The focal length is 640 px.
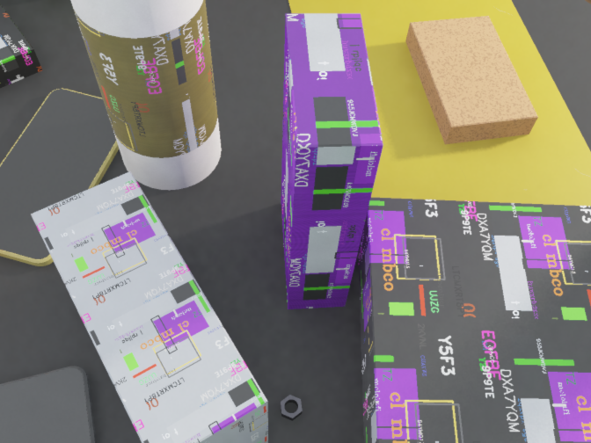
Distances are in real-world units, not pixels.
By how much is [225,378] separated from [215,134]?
214 millimetres

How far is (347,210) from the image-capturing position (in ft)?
1.098

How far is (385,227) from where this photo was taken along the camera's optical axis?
16.15 inches

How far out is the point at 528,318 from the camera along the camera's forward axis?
14.93 inches

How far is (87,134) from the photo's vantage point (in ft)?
1.652

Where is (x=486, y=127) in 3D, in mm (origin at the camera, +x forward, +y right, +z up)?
(510, 156, 76)

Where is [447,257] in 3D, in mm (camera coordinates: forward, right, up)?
(400, 96, -23)

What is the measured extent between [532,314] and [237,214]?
22.0cm

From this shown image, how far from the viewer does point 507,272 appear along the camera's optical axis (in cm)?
39.5

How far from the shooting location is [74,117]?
1.679ft

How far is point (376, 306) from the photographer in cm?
38.1

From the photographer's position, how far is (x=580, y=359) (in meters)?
0.366

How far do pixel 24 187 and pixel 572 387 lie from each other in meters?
0.394

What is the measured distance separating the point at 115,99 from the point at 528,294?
28.8 centimetres

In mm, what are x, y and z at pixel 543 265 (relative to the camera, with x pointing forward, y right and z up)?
(399, 159, -28)

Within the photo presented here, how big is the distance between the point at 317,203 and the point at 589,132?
1.068ft

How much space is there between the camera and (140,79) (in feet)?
1.274
